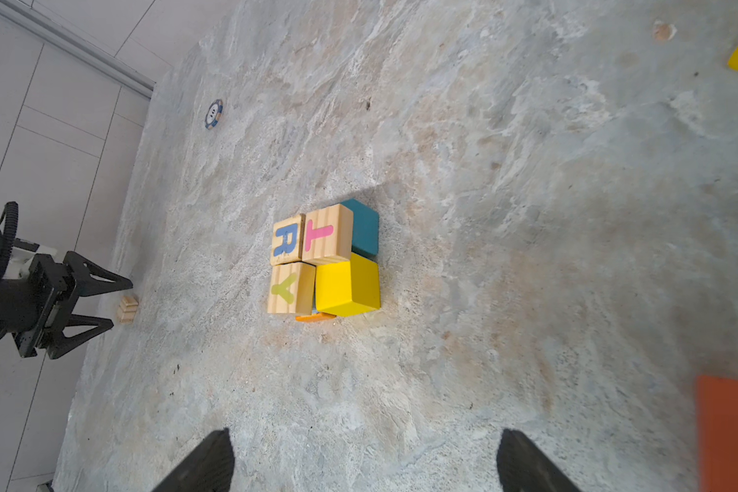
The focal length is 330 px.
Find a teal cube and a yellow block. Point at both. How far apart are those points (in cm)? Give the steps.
Teal cube: at (365, 247), depth ~ 21.7 cm
Yellow block: at (348, 282), depth ~ 20.0 cm
Gap in the image plane ~ 2.3 cm
Depth gap = 21.7 - 20.0 = 1.7 cm
Straight-line distance = sqrt(gap in the image plane**2 + depth gap**2) = sqrt(2.3**2 + 1.7**2) = 2.9 cm
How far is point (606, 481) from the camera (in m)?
0.132
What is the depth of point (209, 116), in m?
0.468
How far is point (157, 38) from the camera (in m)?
0.616
